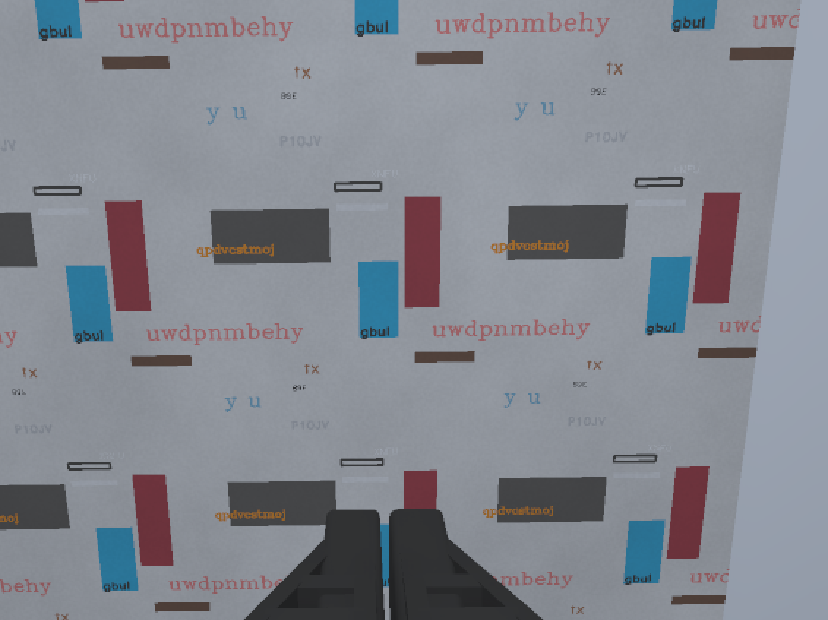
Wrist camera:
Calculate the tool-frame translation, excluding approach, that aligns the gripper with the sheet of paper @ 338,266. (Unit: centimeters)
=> Left 0.9 cm, then up 3.2 cm
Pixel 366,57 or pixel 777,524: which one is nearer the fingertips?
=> Pixel 366,57
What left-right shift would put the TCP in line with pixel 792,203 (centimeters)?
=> Right 9.9 cm
